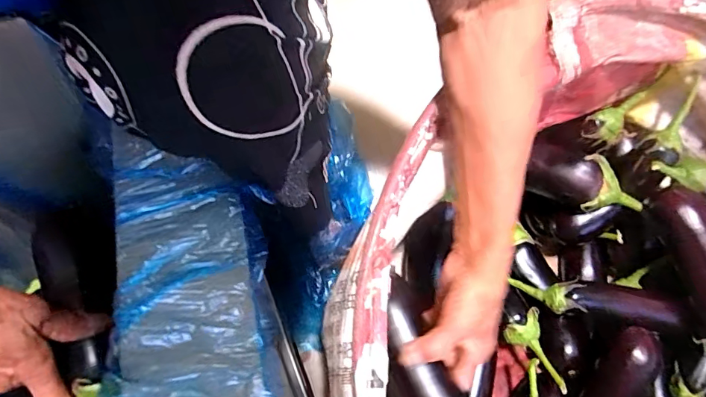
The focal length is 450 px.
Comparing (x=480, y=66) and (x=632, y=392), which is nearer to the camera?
(x=480, y=66)

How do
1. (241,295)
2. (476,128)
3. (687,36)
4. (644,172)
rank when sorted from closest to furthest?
(241,295) → (476,128) → (687,36) → (644,172)

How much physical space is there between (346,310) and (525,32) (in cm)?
24.9

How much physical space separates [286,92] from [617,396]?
0.471 metres

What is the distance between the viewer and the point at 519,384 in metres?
0.538

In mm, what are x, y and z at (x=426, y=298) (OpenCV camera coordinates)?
(94, 127, 556)

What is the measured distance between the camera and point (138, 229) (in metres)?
0.310

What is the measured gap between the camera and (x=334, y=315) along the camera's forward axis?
40.2 cm

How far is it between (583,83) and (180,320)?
43.8cm

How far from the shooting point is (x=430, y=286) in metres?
0.551

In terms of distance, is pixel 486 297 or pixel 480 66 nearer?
pixel 480 66

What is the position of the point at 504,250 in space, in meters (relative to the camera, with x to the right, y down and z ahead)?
(0.126, 0.043, 0.359)

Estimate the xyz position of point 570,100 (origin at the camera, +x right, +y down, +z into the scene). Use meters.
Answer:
(0.241, -0.107, 0.487)

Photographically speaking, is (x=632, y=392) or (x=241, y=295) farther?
(x=632, y=392)

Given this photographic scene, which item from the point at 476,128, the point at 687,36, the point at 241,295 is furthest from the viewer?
the point at 687,36

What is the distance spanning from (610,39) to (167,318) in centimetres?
45.4

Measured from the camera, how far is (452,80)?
1.147ft

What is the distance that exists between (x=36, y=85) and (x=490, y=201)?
1.109ft

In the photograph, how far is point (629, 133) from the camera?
1.799 ft

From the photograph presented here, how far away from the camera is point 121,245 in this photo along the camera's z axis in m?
0.302

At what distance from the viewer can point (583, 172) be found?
1.600ft

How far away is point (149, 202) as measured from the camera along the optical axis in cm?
32.1

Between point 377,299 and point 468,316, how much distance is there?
81 millimetres
